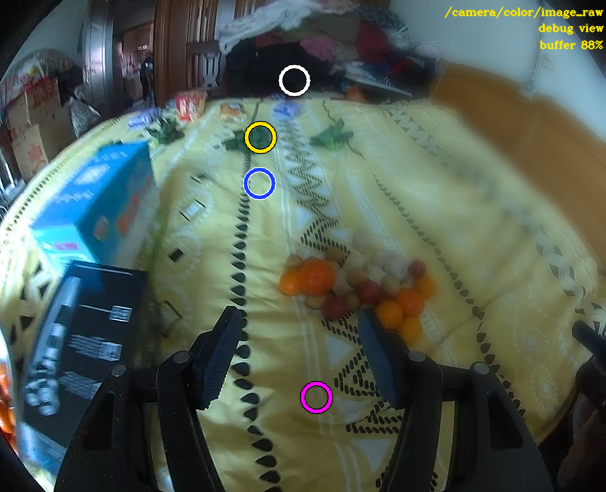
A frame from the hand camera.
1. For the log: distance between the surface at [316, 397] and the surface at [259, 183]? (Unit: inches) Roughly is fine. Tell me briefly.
Just about 14 inches.
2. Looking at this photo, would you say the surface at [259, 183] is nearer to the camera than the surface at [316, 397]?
No.
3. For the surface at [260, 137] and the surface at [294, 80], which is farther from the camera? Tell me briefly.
The surface at [294, 80], I'd say.
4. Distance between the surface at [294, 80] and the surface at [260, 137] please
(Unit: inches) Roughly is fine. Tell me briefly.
Estimated: 37 inches.
